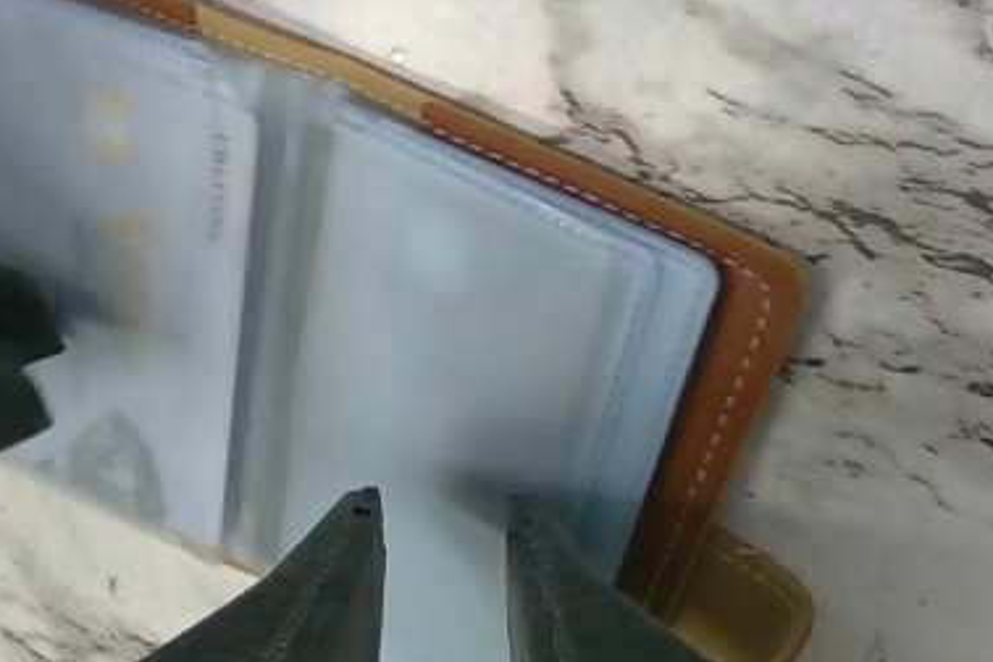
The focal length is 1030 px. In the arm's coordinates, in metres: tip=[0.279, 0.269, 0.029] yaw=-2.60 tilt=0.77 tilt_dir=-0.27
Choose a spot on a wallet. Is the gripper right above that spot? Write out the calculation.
Wallet: at (321, 277)
Going straight down, the gripper lands at: (471, 499)
Error right in the image ≈ -0.025 m
Error up in the image ≈ 0.032 m
Image right, in the arm's axes = (cos(yaw), sin(yaw)) = (cos(-2.60), sin(-2.60)) = (-0.857, -0.516)
Image up, in the arm's axes = (-sin(yaw), cos(yaw)) = (0.516, -0.857)
Move = error right · image right + error up · image up = -0.025 · (-0.857, -0.516) + 0.032 · (0.516, -0.857) = (0.038, -0.015) m
Goal = tip + move = (0.279, 0.269) + (0.038, -0.015) = (0.317, 0.254) m
Length of the move = √(0.038² + (-0.015)²) = 0.041 m
Lined up (within 0.02 m)? 0.041 ≥ 0.02, so no
